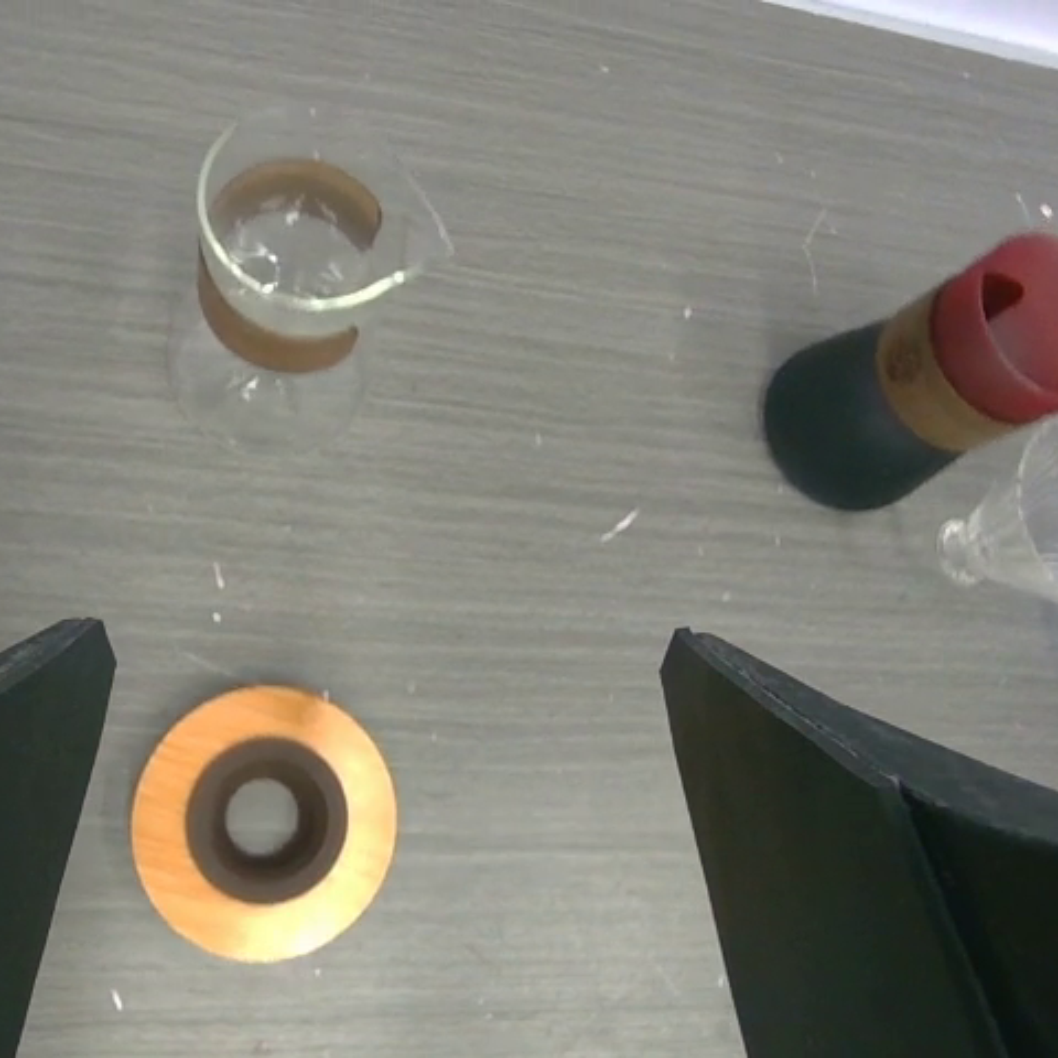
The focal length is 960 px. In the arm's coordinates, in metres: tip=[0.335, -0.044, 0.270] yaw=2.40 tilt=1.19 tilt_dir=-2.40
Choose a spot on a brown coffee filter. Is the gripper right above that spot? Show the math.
Brown coffee filter: at (256, 909)
Spot straight below the gripper: (255, 757)
Error right in the image ≈ 0.003 m
Error up in the image ≈ -0.055 m
Image right, in the arm's axes = (cos(yaw), sin(yaw)) = (cos(2.40), sin(2.40)) = (-0.737, 0.675)
Image up, in the arm's axes = (-sin(yaw), cos(yaw)) = (-0.675, -0.737)
Move = error right × image right + error up × image up = 0.003 × (-0.737, 0.675) + (-0.055) × (-0.675, -0.737) = (0.035, 0.043) m
Goal = tip + move = (0.335, -0.044) + (0.035, 0.043) = (0.370, -0.001) m
Length of the move = √(0.035² + 0.043²) = 0.055 m
Lined up (within 0.02 m)? 0.055 ≥ 0.02, so no
